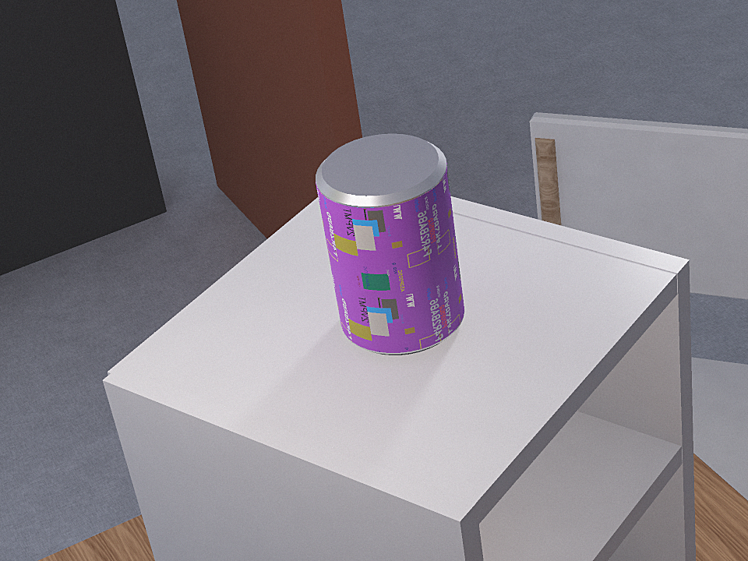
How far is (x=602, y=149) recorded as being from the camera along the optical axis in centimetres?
217.6

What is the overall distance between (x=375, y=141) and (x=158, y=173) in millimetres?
3029

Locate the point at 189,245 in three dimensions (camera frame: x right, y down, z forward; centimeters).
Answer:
(-41.3, -7.9, 362.2)

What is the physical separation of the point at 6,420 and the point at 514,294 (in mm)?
2376

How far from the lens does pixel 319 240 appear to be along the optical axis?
3.435 feet

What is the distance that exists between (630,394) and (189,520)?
11.60 inches

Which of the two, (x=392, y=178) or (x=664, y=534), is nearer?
(x=392, y=178)

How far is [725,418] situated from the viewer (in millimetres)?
2230

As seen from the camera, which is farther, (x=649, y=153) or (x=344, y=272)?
(x=649, y=153)

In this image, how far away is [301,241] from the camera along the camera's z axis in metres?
1.049

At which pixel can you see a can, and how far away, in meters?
[391, 243], 0.887 meters

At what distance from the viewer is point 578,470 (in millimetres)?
1039

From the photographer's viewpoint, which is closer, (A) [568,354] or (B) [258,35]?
(A) [568,354]

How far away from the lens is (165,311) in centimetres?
342.3

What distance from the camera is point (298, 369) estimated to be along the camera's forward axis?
0.938 m

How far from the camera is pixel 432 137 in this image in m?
3.870

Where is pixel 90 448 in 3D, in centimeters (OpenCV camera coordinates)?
(-54.1, 32.1, 308.3)

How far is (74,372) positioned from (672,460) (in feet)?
7.841
